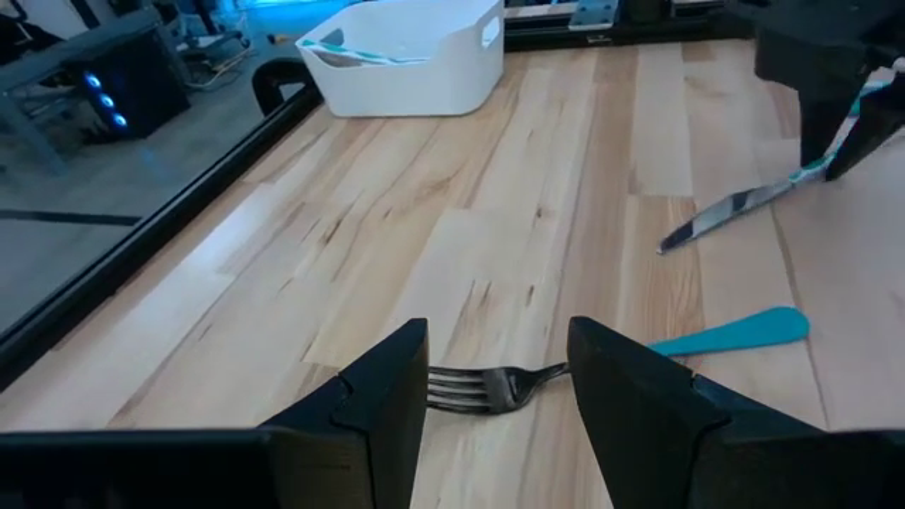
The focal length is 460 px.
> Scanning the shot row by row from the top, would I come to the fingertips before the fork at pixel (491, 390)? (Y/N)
Y
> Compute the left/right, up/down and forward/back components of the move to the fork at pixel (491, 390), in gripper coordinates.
right by 0.007 m, down by 0.086 m, forward by 0.097 m
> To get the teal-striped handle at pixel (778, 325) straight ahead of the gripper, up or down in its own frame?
down
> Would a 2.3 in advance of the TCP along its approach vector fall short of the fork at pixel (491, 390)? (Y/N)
Y
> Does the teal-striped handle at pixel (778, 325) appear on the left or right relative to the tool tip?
right
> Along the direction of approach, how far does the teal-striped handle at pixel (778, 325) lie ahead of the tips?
0.108 m
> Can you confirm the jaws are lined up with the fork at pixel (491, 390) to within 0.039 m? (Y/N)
N
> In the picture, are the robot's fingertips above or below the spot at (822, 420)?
above
